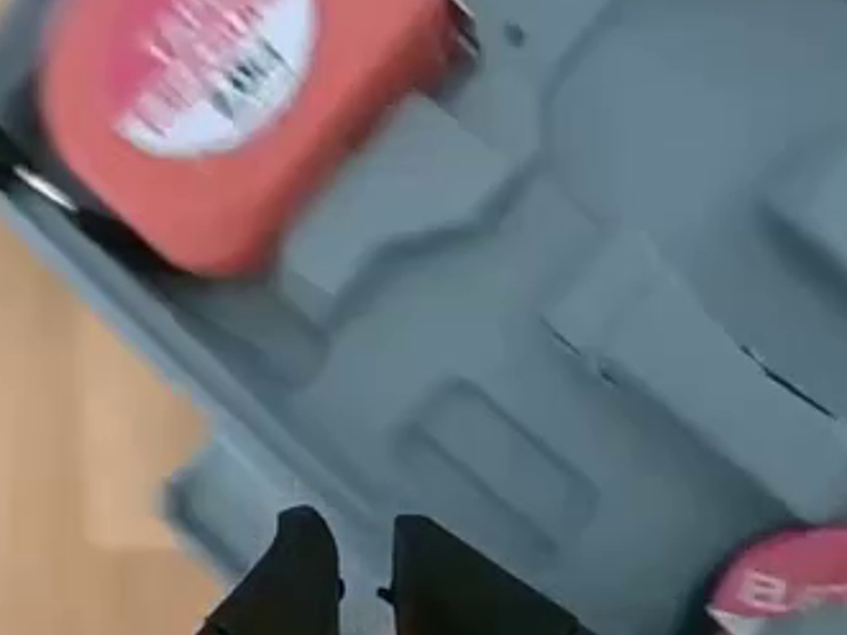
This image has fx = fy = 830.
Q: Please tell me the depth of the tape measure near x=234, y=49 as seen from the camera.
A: About 0.133 metres.
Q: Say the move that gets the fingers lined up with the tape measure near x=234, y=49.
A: Left 0.021 metres; up 0.065 metres.
